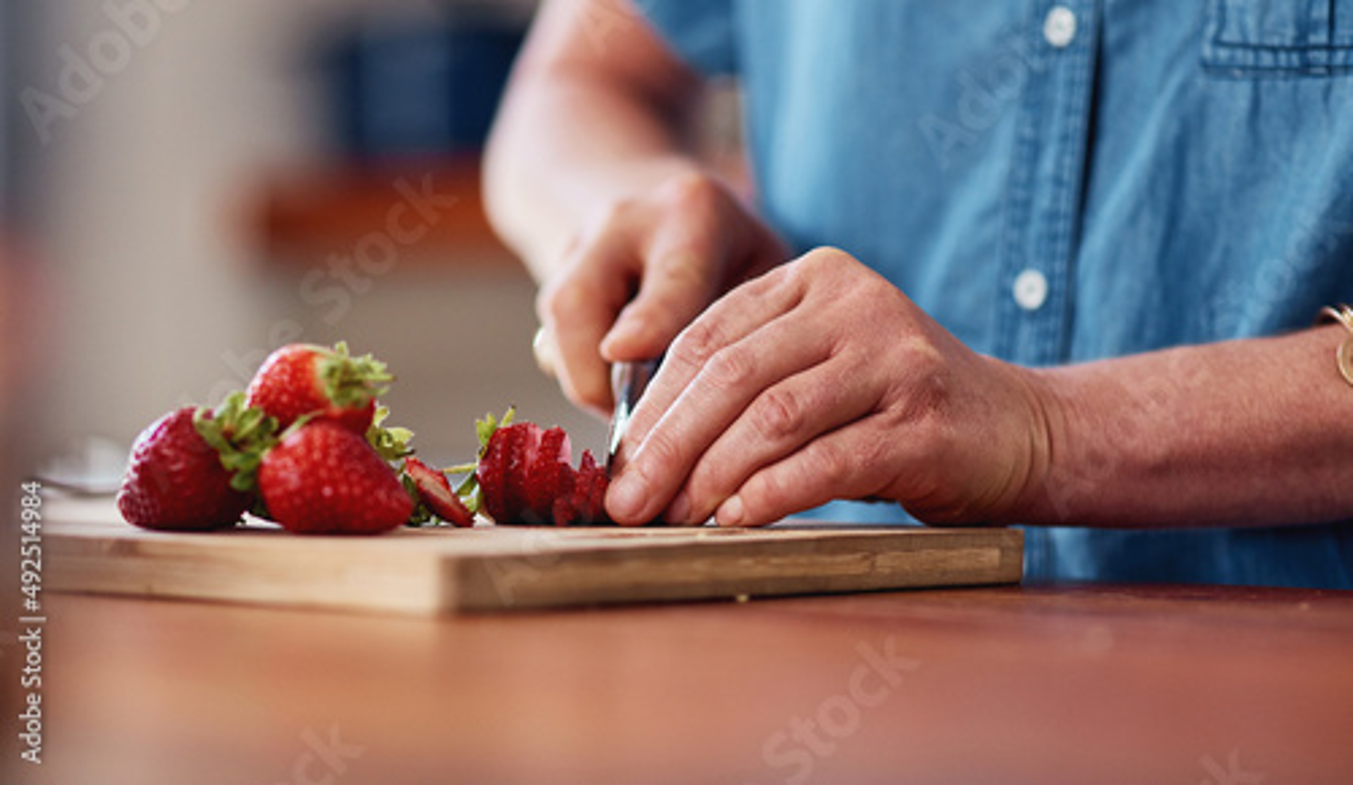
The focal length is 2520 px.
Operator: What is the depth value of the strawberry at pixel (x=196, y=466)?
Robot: 743 millimetres
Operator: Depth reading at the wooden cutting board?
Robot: 664 millimetres
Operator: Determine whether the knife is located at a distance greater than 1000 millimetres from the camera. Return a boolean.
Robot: False
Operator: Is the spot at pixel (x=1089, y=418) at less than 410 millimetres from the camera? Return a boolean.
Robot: False
